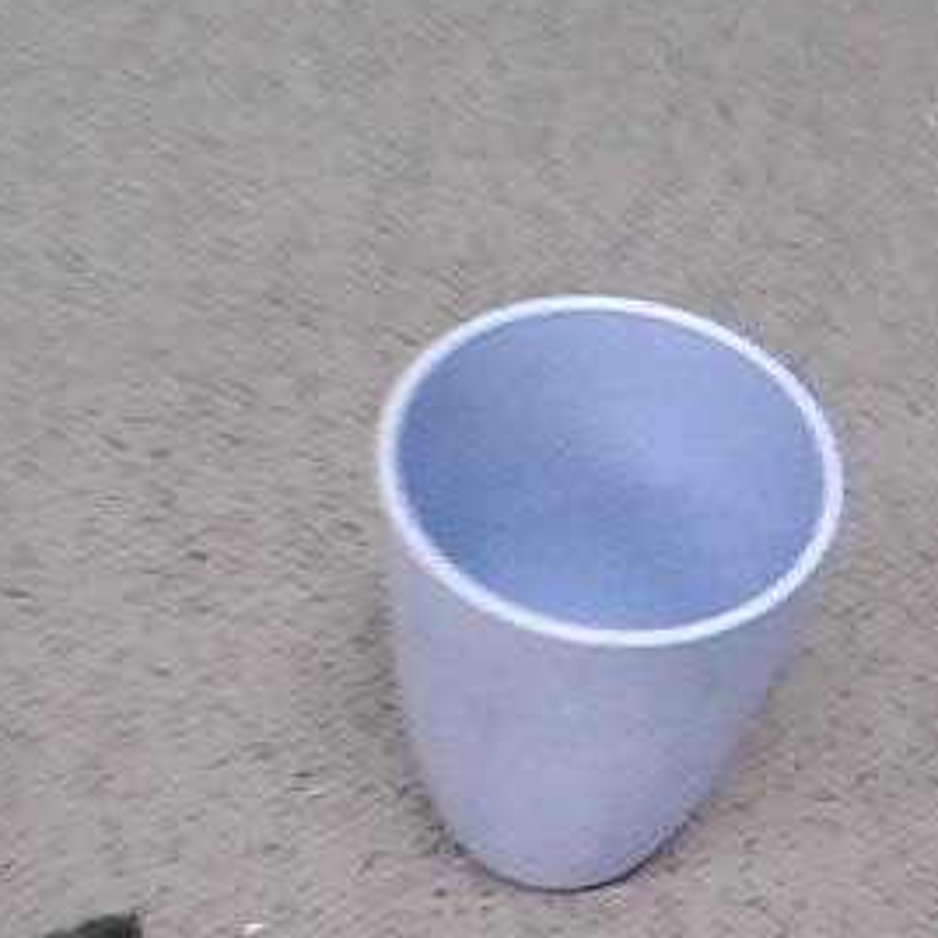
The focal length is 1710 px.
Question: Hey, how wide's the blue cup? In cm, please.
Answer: Measured across, the blue cup comes to 6.8 cm.

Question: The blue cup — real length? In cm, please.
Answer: Measured along its longest side, the blue cup is about 11.5 cm.

